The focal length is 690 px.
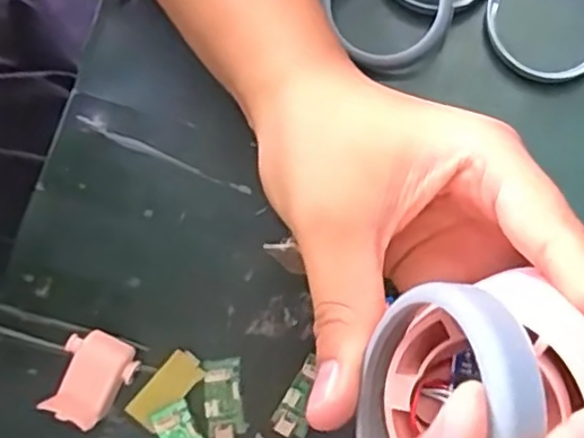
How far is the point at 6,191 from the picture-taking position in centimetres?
39.5

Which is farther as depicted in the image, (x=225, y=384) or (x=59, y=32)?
(x=59, y=32)

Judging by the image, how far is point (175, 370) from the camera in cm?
29.4

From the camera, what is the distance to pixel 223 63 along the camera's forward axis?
0.246m

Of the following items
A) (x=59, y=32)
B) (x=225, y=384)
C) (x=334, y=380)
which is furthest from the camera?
(x=59, y=32)

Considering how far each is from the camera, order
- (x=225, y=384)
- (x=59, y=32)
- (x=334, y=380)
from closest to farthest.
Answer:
(x=334, y=380)
(x=225, y=384)
(x=59, y=32)

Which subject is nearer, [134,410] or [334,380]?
[334,380]

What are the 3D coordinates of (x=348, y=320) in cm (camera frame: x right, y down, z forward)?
(1.5, 2.6, 17.8)

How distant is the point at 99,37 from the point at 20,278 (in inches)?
4.33

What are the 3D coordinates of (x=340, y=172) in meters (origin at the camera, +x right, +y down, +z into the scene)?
(0.014, -0.013, 0.193)

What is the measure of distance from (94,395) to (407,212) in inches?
6.36

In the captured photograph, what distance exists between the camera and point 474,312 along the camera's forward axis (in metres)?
0.139

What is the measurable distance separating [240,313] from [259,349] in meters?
0.017

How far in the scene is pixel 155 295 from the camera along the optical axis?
0.305 m

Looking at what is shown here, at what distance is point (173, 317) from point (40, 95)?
0.184 m

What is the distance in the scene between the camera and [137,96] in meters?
0.319

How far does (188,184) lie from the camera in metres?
0.310

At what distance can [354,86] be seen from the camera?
0.214m

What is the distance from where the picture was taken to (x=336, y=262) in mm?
185

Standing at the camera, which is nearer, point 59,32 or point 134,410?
point 134,410

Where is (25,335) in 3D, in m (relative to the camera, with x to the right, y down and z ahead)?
(-0.105, 0.046, 0.310)

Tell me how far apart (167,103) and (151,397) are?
0.125 meters

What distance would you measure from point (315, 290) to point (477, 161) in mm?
56
